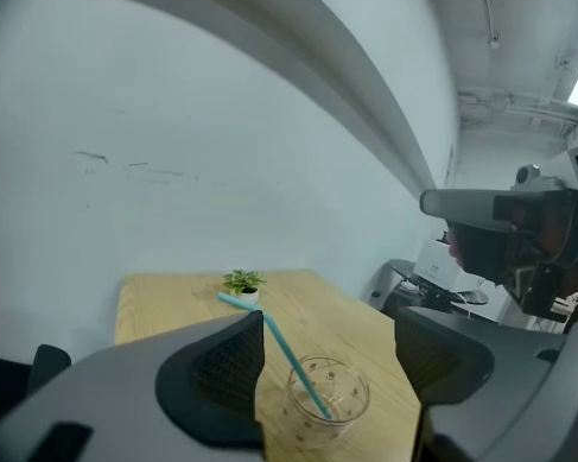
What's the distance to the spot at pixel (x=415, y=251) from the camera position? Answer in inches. ~76.9 in
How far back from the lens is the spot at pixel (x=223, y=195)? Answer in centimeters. ~45.1 cm
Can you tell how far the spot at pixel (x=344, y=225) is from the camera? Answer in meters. ~0.798 m
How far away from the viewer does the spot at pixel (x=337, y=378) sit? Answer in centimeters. ~17.8 cm
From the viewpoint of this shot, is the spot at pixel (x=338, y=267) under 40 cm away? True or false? False
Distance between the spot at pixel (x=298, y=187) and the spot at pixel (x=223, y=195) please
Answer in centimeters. ~24.1 cm
